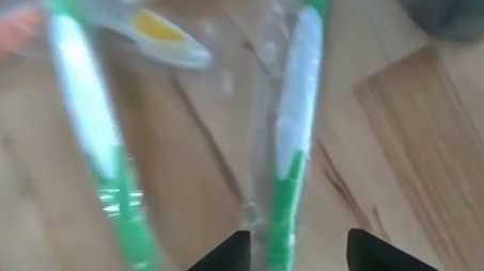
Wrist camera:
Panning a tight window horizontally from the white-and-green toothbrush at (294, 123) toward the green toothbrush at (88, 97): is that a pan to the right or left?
left
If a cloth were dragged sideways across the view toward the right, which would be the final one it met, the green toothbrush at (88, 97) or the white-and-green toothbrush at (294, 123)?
the white-and-green toothbrush
